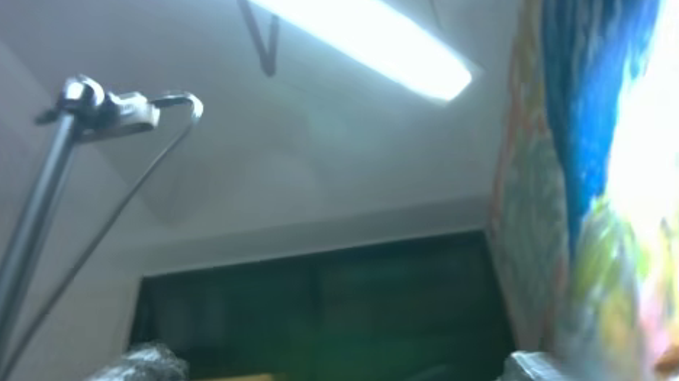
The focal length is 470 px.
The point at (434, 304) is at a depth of 9.6 feet.
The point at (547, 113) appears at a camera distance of 5.2 feet.
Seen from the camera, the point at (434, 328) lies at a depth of 9.3 feet.
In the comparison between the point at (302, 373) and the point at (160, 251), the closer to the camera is the point at (302, 373).
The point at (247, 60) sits 7.1 feet from the camera.
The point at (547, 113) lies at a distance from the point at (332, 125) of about 3.8 feet.
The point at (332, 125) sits 8.1 feet from the camera.
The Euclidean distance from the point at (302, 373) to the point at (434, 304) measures 3.1 feet.
